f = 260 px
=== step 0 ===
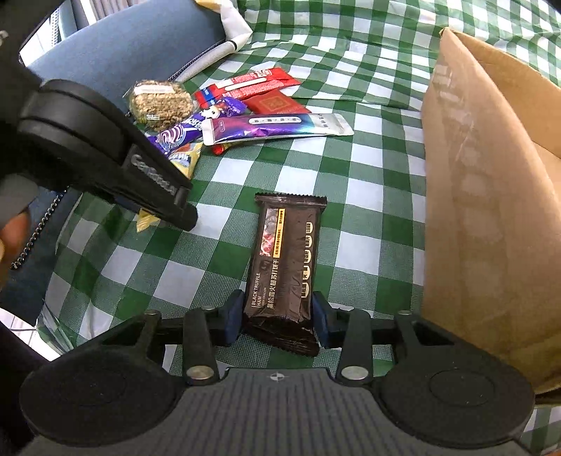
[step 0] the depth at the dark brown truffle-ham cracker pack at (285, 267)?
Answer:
About 14.6 cm
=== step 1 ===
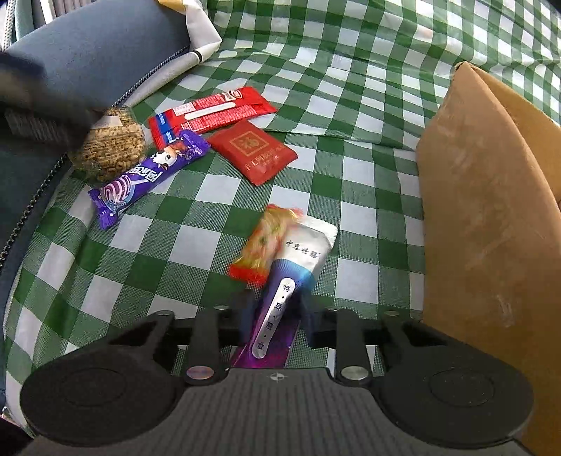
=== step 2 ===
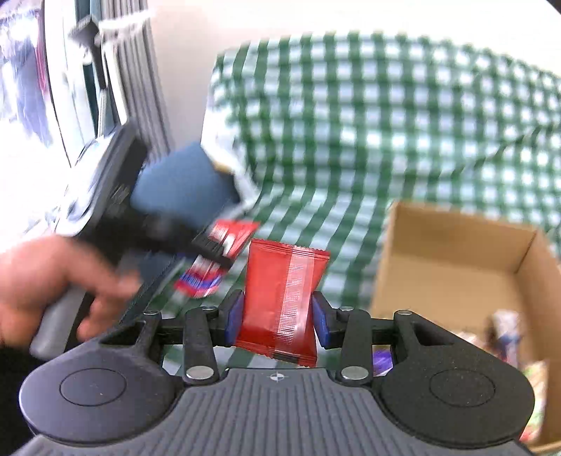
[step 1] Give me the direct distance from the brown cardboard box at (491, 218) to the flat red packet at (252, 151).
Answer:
About 20.0 cm
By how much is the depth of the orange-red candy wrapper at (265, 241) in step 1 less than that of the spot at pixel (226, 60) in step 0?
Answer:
21.5 cm
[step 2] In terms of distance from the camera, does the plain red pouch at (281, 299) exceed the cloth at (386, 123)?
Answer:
Nope
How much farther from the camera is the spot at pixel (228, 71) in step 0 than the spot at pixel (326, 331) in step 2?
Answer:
26.8 cm
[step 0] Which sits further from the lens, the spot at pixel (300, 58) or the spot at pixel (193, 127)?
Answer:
The spot at pixel (300, 58)
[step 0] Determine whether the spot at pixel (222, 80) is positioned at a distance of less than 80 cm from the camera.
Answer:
Yep
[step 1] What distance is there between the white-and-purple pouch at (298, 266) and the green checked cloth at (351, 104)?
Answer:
About 25.2 cm
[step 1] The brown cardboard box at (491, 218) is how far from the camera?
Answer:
About 11.7 cm
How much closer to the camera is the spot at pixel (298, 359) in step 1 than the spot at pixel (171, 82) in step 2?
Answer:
68.1 cm
